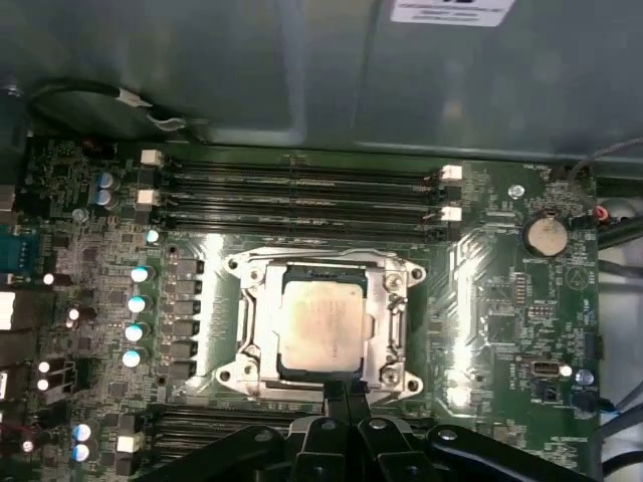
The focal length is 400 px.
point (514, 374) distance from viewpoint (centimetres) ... 20.1
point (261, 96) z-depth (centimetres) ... 16.5
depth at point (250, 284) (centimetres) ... 19.8
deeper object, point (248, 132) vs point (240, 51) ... point (248, 132)
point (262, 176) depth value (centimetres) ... 20.8
